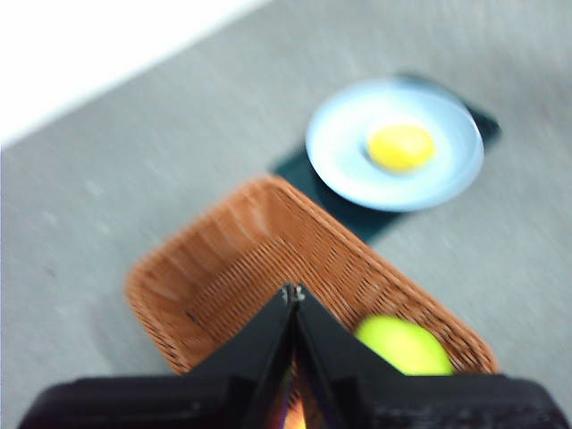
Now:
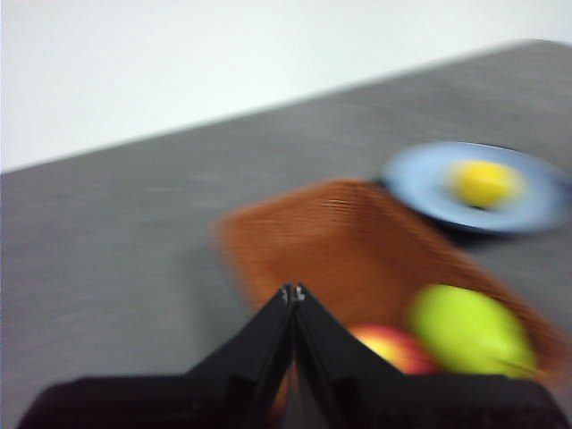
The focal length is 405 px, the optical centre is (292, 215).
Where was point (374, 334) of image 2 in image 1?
hidden
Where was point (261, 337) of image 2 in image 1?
on the gripper
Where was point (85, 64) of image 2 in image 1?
out of view
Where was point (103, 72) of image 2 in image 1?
out of view
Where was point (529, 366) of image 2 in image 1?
hidden
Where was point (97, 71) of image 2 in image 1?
out of view
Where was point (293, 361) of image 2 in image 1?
on the gripper
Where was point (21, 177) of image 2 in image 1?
out of view
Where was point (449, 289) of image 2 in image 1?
[379, 323]
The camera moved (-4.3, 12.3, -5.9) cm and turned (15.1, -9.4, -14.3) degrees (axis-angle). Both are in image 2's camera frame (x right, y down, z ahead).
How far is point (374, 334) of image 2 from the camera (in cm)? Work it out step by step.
Same point in image 1: hidden, so can't triangulate
Depth ≈ 29.9 cm
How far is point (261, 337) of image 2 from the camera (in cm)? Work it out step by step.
Same point in image 1: it moves with the camera, so can't triangulate
Depth ≈ 9.3 cm
